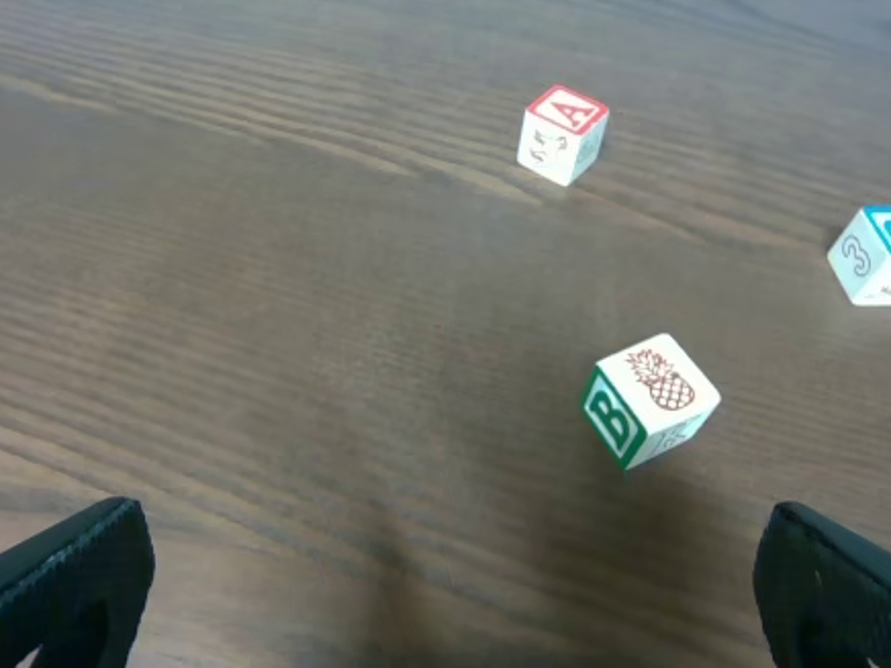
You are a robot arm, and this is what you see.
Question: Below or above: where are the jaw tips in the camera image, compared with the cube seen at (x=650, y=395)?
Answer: Below.

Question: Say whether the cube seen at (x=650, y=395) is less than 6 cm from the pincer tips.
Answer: No.

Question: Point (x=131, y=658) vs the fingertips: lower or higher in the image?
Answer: Lower.

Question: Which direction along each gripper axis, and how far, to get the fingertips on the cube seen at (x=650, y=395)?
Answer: 6.5 cm right, 4.8 cm down, 10.6 cm forward.

